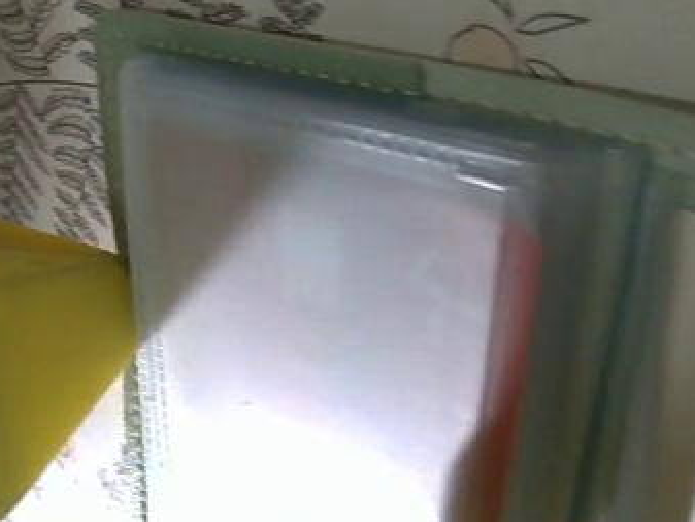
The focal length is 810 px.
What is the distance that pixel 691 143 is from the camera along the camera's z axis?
0.071 m

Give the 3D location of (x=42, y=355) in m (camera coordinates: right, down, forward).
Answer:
(-0.043, 0.013, 0.113)

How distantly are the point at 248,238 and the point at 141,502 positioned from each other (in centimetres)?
8.4

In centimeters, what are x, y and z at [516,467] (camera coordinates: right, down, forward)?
(1.9, 2.3, 9.0)

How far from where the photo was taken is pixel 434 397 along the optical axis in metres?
0.094

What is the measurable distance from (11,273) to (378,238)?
0.179ft

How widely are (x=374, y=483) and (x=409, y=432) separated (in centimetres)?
1.2

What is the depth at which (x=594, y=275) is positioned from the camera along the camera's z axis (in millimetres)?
80

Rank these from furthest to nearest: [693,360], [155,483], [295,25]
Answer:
[155,483], [295,25], [693,360]

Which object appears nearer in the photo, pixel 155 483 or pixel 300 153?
pixel 300 153

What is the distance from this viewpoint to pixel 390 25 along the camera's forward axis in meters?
0.089

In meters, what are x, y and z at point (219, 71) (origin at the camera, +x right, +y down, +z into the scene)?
(-0.017, -0.025, 0.107)

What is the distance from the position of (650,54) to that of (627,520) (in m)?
0.049

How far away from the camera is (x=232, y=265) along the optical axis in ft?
0.368

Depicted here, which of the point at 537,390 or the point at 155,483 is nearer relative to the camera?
the point at 537,390

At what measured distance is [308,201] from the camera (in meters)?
0.099

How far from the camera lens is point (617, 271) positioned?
79 mm

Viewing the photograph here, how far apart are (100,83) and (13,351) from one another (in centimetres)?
4.7

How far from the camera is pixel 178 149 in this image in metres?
0.113

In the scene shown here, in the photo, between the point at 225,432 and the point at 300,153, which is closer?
the point at 300,153

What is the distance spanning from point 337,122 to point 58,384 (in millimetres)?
58

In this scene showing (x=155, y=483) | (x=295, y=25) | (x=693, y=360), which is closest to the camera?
(x=693, y=360)

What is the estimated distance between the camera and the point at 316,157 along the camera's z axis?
96mm
